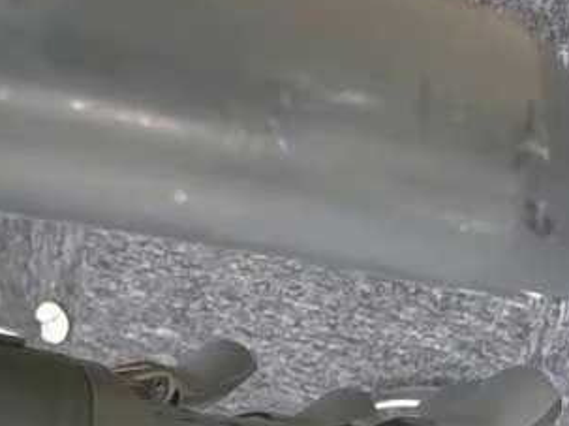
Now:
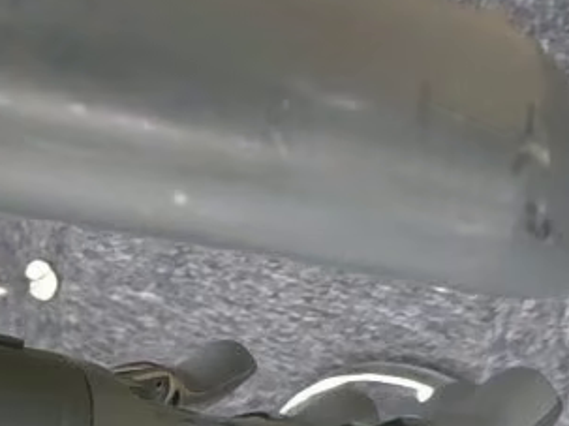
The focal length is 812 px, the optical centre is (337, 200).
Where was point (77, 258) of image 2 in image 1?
[89, 297]
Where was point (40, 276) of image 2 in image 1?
[51, 319]
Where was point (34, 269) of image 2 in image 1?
[45, 311]
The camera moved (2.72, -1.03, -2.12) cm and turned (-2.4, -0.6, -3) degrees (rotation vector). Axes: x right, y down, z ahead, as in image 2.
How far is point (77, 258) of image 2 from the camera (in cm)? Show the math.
Match in image 1: (89, 297)
Lens distortion: small
With the camera's turn undone = (89, 297) rotated by (2.4, 0.6, 3) degrees = (95, 250)
Parallax in x = 95 - 77 = 18 px
Pixels from centre = 95 - 337 = -242 px
Depth = (focal length × move right - pixels from centre × move ahead) / parallax = (812 × 2.72 - (-242) × (-2.12)) / 18 = (2208.64 - 513.04) / 18 = 1695.6 / 18 = 94.2 cm
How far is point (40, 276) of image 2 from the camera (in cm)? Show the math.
Match in image 1: (51, 319)
Lens distortion: small
With the camera's turn undone = (51, 319) rotated by (2.4, 0.6, 3) degrees = (57, 269)
Parallax in x = 57 - 40 = 17 px
Pixels from centre = 57 - 337 = -280 px
Depth = (focal length × move right - pixels from centre × move ahead) / parallax = (812 × 2.72 - (-280) × (-2.12)) / 17 = (2208.64 - 593.6) / 17 = 1615.04 / 17 = 95.0 cm
